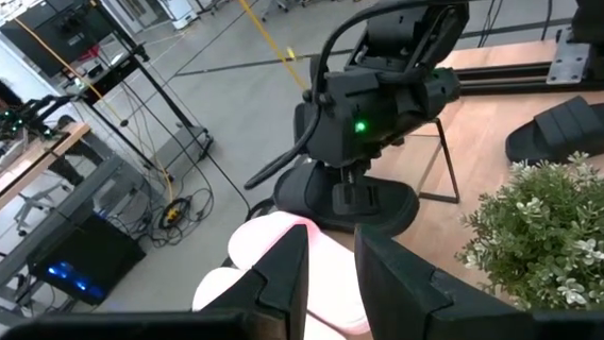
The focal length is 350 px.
Quick one: depth of the black slide at pixel (x=397, y=206)?
Options: 0.40 m | 0.25 m
Answer:
0.40 m
Quick one: depth of pixel (x=94, y=37)?
Options: 1.62 m | 3.41 m | 2.35 m | 1.12 m
Answer:
2.35 m
Quick one: depth of pixel (x=408, y=21)?
Options: 0.28 m | 0.15 m
Answer:
0.28 m
Quick one: depth of pixel (x=117, y=185)?
Options: 2.61 m | 1.48 m | 8.10 m | 4.60 m
Answer:
2.61 m
